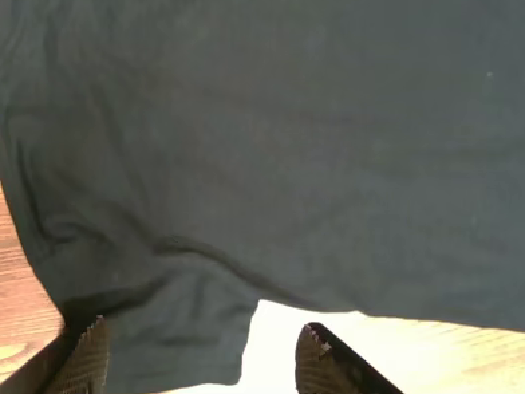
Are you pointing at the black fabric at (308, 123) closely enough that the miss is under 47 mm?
No.
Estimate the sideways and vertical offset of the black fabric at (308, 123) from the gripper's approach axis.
Right: 87 mm, down: 42 mm.
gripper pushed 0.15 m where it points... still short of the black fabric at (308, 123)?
Yes.
